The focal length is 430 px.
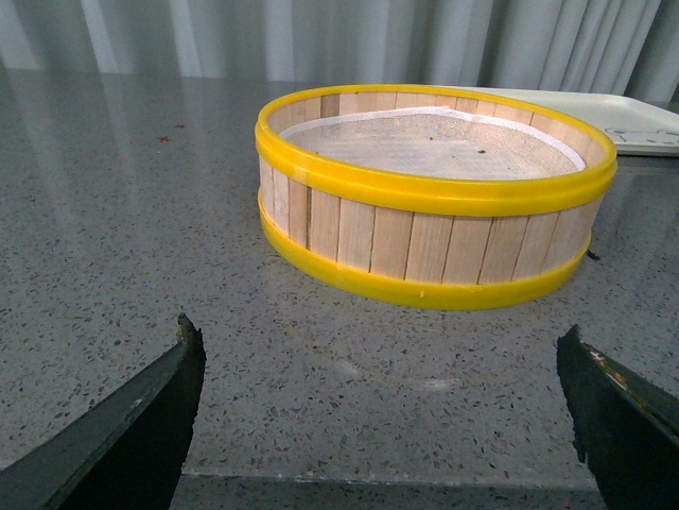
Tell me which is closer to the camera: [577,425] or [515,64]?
[577,425]

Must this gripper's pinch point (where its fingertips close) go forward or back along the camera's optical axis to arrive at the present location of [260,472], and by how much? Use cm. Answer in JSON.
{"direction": "forward", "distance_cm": 3.5}

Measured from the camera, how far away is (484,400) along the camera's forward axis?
0.540ft

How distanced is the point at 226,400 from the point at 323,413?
0.037 meters

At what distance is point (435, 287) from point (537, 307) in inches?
2.31

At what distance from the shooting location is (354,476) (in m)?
0.137

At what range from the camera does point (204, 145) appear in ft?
1.372

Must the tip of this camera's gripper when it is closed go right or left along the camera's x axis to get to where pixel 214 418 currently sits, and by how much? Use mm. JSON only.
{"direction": "left", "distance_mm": 54}

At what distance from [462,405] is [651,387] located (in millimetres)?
89

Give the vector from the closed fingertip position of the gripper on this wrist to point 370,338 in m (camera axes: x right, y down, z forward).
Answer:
(0.006, 0.014, 0.091)

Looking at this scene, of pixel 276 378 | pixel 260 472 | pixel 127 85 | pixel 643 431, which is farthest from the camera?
pixel 127 85

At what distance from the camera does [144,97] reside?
599 millimetres

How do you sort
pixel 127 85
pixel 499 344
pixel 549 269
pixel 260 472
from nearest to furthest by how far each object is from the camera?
pixel 260 472
pixel 499 344
pixel 549 269
pixel 127 85

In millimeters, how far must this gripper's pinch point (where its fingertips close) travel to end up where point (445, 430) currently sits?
71

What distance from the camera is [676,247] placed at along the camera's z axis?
10.99 inches

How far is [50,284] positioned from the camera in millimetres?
218

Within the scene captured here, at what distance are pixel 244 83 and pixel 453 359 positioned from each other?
0.672 metres

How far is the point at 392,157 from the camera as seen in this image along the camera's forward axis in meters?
0.317

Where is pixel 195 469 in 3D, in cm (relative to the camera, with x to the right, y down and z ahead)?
(-4.7, 6.8, 13.7)

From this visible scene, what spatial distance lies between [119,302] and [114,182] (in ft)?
0.538

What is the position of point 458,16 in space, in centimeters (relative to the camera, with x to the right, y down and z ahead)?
(18.9, -38.6, 66.3)

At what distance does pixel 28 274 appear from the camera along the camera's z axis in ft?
0.733

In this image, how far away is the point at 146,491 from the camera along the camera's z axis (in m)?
0.076

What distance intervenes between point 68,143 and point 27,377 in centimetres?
31.9

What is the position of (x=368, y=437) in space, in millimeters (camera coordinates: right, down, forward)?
(10, 62, 149)

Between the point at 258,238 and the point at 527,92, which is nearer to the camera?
the point at 258,238
